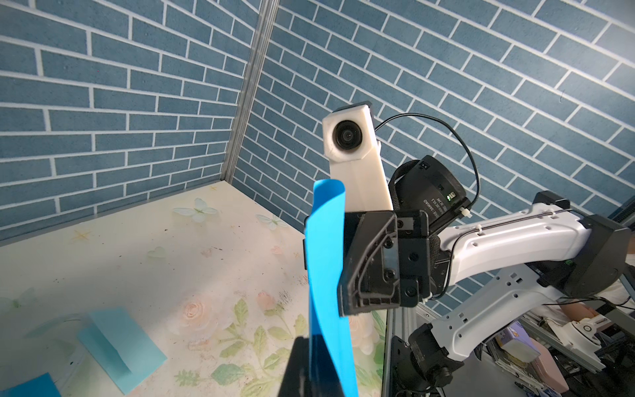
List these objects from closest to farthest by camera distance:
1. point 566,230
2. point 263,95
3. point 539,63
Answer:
point 566,230 → point 539,63 → point 263,95

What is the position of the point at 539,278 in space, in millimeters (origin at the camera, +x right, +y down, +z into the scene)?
(341, 91, 330)

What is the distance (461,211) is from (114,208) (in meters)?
0.71

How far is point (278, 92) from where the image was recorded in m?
0.71

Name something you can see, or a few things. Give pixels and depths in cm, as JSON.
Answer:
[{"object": "pale blue folded paper", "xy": [120, 343], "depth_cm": 34.1}]

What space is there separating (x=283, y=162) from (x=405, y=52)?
0.45m

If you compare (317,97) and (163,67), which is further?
(317,97)

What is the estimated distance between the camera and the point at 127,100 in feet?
1.50

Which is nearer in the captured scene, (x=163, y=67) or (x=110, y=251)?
(x=110, y=251)

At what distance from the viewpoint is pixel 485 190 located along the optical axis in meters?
0.59

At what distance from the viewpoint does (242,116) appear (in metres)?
0.76

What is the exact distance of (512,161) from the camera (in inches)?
21.55

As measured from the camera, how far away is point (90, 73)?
38.7 centimetres

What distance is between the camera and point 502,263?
0.29 m

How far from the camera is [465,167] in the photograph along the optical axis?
0.59 meters

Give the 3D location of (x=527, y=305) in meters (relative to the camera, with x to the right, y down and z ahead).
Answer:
(0.336, 0.134, 0.342)

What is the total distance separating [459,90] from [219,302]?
0.72m

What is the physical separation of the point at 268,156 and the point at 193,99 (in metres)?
0.27
